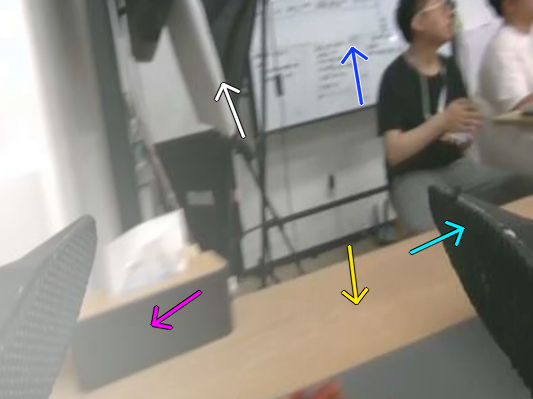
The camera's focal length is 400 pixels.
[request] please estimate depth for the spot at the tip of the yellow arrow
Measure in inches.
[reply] 24.1
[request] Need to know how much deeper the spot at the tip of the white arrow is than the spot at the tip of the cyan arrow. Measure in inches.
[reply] 40.2
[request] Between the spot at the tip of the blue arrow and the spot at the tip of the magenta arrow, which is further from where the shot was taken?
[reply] spot at the tip of the blue arrow
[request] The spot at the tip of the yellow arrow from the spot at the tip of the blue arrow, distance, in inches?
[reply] 87.5
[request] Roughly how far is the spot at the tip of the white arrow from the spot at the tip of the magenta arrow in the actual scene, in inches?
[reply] 27.2
